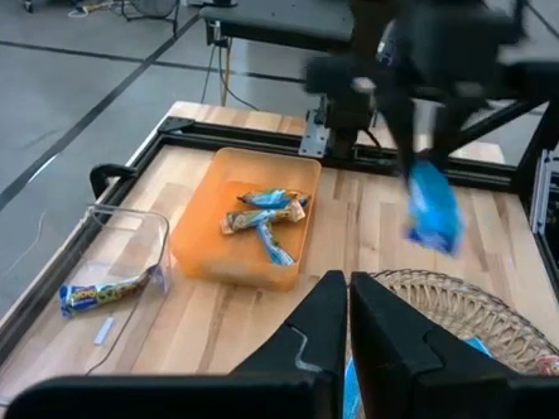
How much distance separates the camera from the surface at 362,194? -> 0.75 m
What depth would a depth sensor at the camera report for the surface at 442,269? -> 0.62 m
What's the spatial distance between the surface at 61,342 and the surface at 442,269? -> 0.54 m
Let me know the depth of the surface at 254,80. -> 3.01 m
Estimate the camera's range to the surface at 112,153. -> 2.30 m
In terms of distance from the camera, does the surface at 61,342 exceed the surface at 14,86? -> no
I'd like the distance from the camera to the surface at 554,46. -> 3.28 m
